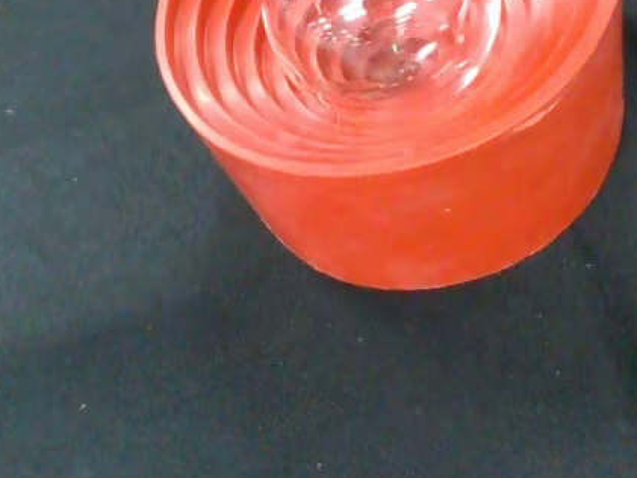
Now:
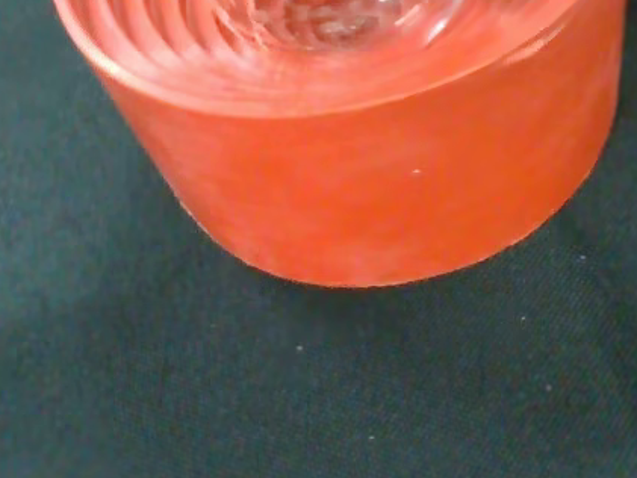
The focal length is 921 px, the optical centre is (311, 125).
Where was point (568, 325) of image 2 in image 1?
[574, 322]
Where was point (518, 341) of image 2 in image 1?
[534, 335]
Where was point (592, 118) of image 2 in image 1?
[594, 155]
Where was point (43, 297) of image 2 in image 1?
[156, 297]
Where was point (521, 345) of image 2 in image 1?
[537, 338]
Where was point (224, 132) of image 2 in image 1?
[298, 185]
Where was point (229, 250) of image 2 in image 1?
[302, 259]
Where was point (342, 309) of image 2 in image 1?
[394, 308]
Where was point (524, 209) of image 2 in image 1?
[539, 229]
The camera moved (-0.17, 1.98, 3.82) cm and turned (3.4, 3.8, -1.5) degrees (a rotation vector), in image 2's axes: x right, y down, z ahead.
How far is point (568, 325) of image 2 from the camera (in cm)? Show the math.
In image 1: (574, 322)
Lens distortion: small
Corrected for the turn = (574, 322) rotated by (-3.4, -3.8, 1.5) degrees = (506, 382)
Disparity in x = 506 - 568 = -62 px
Pixels from centre = 506 - 311 = 195 px
Depth = (focal length × move right - pixels from centre × move ahead) / disparity = (921 × (-0.17) - 195 × 3.82) / (-62) = (-156.57 - 744.9) / (-62) = -901.47 / (-62) = 14.5 cm
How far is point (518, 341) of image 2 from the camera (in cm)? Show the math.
In image 1: (534, 335)
Lens distortion: small
Corrected for the turn = (534, 335) rotated by (-3.4, -3.8, 1.5) degrees = (467, 395)
Disparity in y = 395 - 341 = 54 px
Pixels from centre = 395 - 125 = 270 px
Depth = (focal length × move down - pixels from centre × move ahead) / disparity = (921 × 1.98 - 270 × 3.82) / 54 = (1823.58 - 1031.4) / 54 = 792.18 / 54 = 14.7 cm
